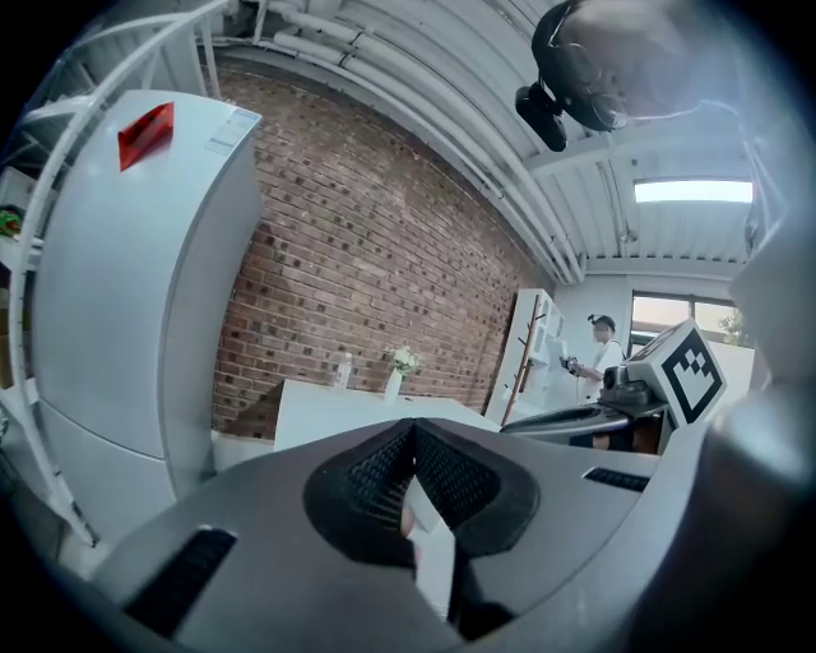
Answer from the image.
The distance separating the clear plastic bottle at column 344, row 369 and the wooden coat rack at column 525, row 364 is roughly 127.6 centimeters.
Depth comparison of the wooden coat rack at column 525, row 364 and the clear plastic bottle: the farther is the wooden coat rack.
